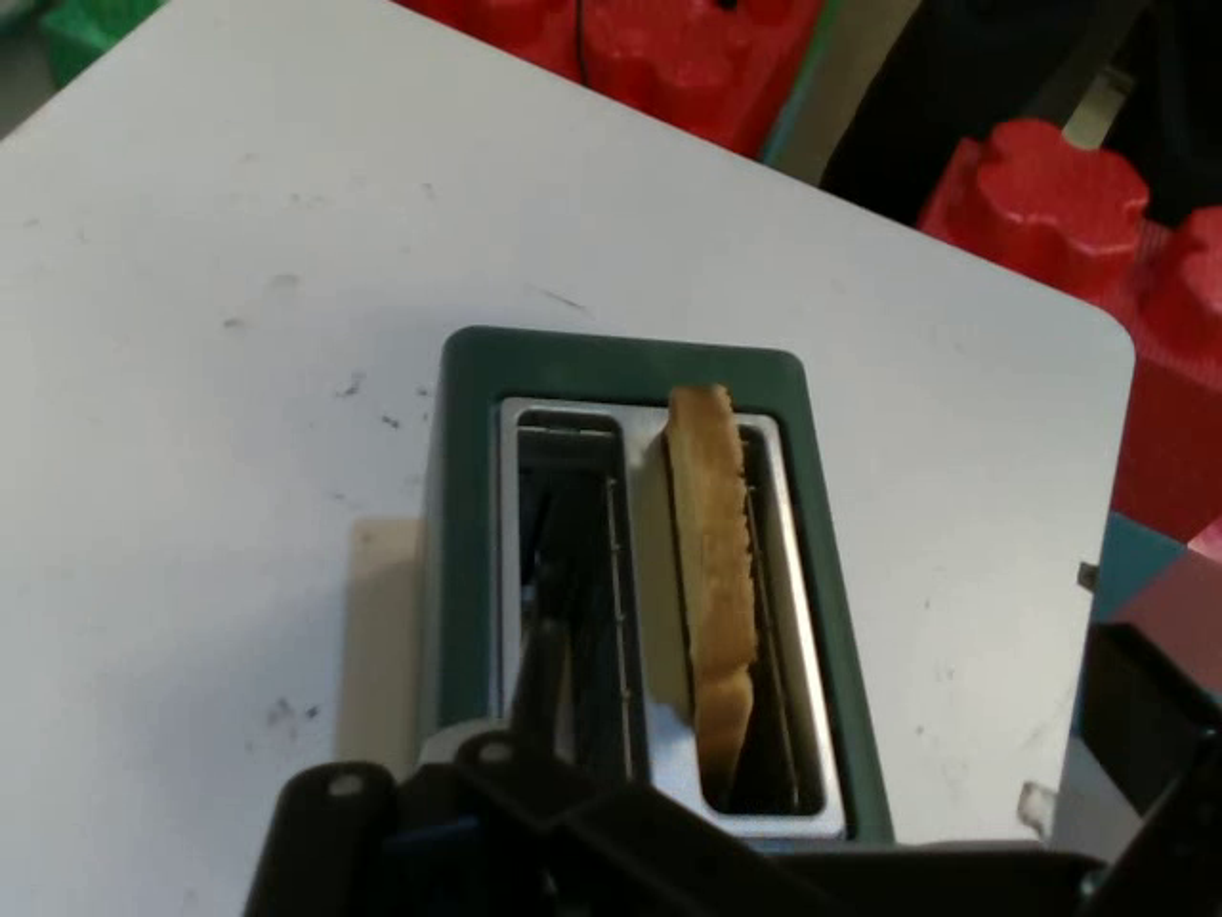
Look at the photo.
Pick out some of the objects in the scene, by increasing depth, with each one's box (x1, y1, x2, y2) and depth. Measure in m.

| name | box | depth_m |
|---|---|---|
| bread slice | [666, 386, 758, 804] | 0.315 |
| green toaster | [418, 327, 892, 852] | 0.391 |
| red plastic block | [918, 120, 1222, 543] | 0.815 |
| red plastic block | [393, 0, 825, 155] | 0.860 |

